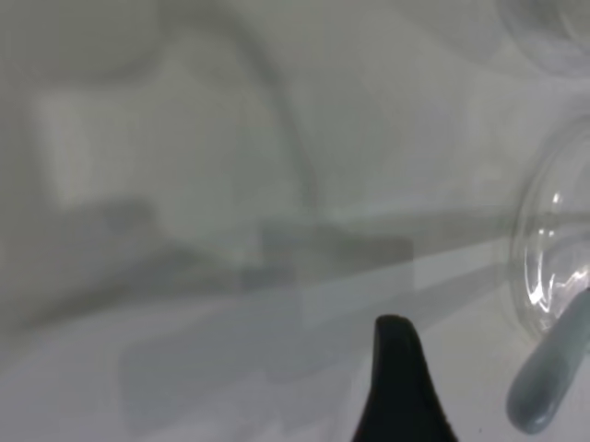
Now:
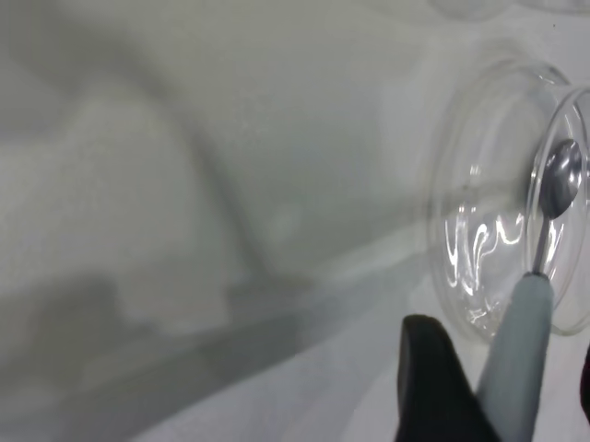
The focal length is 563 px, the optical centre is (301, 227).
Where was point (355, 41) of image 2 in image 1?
[459, 91]
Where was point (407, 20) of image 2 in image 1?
[506, 75]
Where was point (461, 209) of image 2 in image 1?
[541, 231]
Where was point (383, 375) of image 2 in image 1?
[452, 359]
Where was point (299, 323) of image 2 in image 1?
[389, 303]
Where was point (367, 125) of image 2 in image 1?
[462, 156]
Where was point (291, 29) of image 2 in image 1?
[410, 80]
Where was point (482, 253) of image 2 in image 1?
[554, 274]
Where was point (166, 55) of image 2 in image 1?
[320, 98]
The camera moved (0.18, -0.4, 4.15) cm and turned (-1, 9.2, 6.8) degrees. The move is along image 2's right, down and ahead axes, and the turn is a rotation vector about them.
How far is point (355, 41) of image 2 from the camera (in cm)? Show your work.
Match in image 1: (459, 91)
Lens distortion: small
Without the rotation = (459, 91) rotated by (1, -9.2, -6.8) degrees = (348, 73)
Disparity in y = 73 - 41 = 32 px
Pixels from centre = 73 - 227 = -154 px
Depth = (focal length * move down - pixels from centre * move ahead) / disparity = (563 * (-0.4) - (-154) * 4.15) / 32 = (-225.2 - (-639.1)) / 32 = 413.9 / 32 = 12.9 cm
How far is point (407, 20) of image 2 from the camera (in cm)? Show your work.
Match in image 1: (506, 75)
Lens distortion: small
Without the rotation = (506, 75) rotated by (1, -9.2, -6.8) degrees = (390, 54)
Disparity in y = 54 - 20 = 34 px
Pixels from centre = 54 - 227 = -173 px
Depth = (focal length * move down - pixels from centre * move ahead) / disparity = (563 * (-0.4) - (-173) * 4.15) / 34 = (-225.2 - (-717.95)) / 34 = 492.75 / 34 = 14.5 cm
